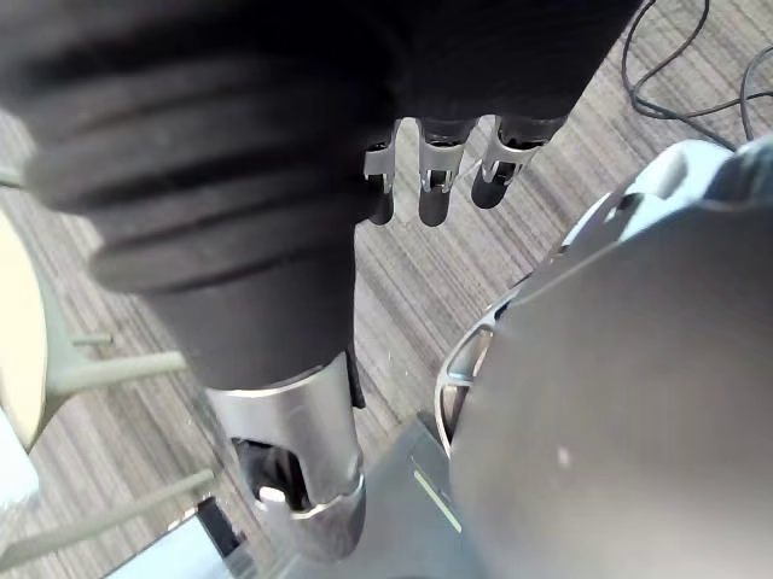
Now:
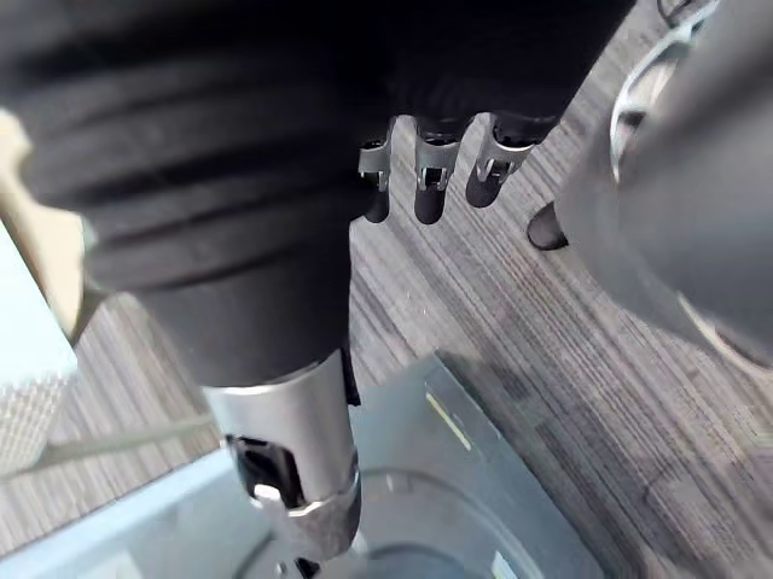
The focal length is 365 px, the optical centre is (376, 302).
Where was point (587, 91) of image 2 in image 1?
[559, 166]
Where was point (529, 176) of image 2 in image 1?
[507, 245]
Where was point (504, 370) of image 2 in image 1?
hidden
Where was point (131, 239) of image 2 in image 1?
on the gripper
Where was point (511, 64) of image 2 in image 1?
on the gripper
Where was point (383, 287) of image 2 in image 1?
[363, 347]
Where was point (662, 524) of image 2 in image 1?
out of view
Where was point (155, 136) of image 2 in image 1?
on the gripper
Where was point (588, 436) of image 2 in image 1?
hidden
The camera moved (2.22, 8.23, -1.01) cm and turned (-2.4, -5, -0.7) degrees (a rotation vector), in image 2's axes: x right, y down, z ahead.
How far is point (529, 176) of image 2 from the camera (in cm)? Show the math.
In image 1: (507, 245)
Lens distortion: small
With the camera's turn undone = (507, 245) rotated by (2.4, 5, 0.7) degrees = (546, 229)
Parallax in y = 229 - 176 = 53 px
Pixels from centre = 229 - 302 = -73 px
Depth = (focal length × move down - pixels from centre × move ahead) / parallax = (365 × 8.23 - (-73) × (-1.01)) / 53 = (3003.95 - 73.73) / 53 = 2930.22 / 53 = 55.3 cm
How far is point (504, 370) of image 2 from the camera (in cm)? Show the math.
In image 1: hidden, so can't triangulate
Depth by eye ≈ 59.6 cm
